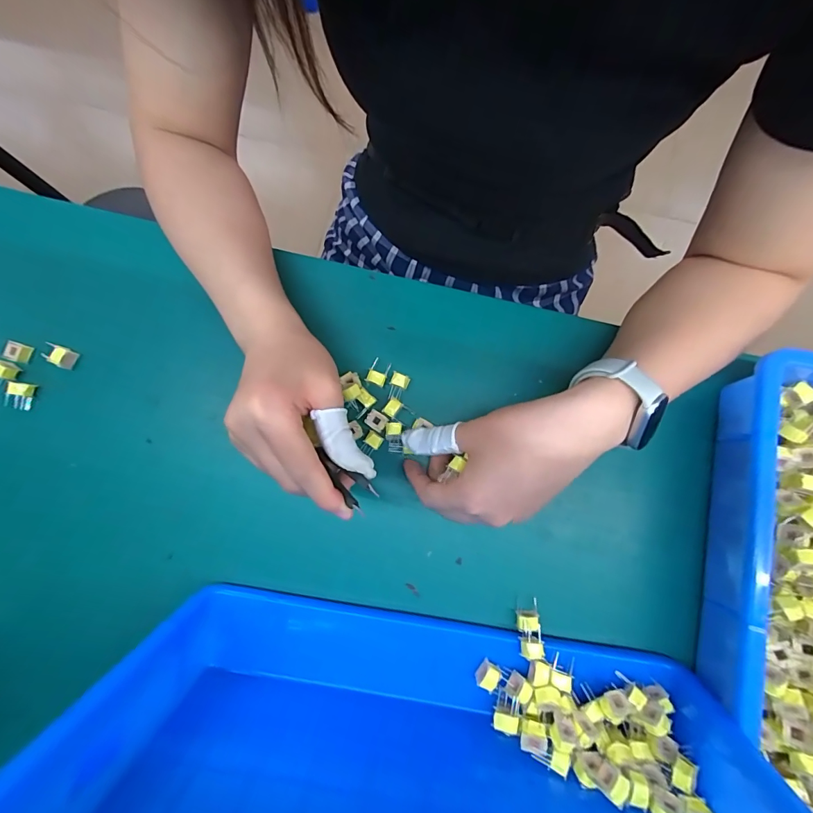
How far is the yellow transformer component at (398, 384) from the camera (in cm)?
32.9
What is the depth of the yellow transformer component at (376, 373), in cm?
33.3
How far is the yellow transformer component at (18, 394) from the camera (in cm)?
34.3
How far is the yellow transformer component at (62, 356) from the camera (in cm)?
34.4
